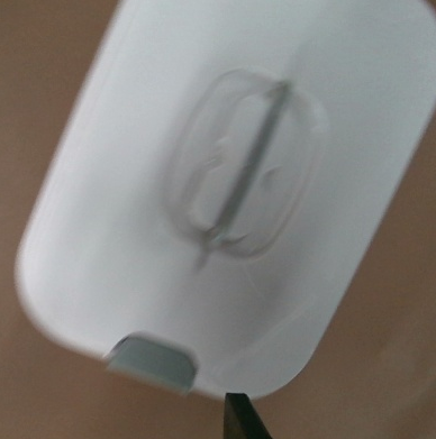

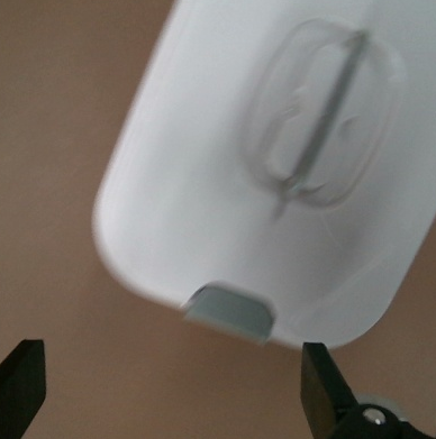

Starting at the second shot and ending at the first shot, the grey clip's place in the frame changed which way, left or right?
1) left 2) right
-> 1
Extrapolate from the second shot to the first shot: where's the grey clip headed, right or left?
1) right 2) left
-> 2
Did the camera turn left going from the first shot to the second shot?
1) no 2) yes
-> 2
